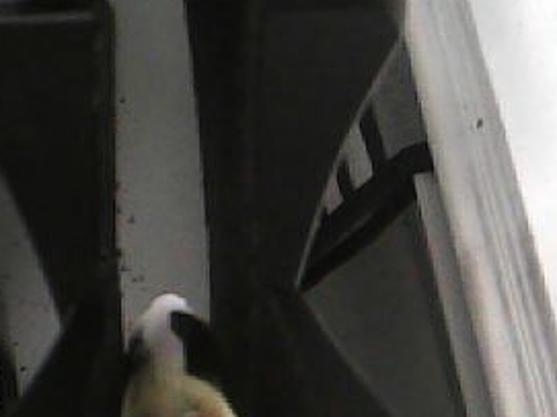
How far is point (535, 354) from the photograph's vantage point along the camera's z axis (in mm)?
271

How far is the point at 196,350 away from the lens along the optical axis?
4.48 inches

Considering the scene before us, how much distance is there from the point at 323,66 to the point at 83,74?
0.031 metres

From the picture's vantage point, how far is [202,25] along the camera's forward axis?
0.495 ft

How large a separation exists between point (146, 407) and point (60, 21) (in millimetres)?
47

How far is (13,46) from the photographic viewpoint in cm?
12.0

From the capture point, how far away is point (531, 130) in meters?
0.282

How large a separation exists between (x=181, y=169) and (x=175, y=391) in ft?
3.749

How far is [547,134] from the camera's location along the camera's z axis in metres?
0.280

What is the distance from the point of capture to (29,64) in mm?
121

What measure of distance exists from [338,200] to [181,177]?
740 mm

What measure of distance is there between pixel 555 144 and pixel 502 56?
0.030 metres

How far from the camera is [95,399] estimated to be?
90mm

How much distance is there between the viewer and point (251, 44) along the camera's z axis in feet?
0.418

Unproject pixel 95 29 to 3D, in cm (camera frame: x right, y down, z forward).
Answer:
(-2.2, -2.2, 12.0)

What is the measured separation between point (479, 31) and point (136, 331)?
7.85 inches

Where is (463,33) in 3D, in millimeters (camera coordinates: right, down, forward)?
(54, -51, 297)

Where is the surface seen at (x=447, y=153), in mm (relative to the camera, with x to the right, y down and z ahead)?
(47, -16, 290)
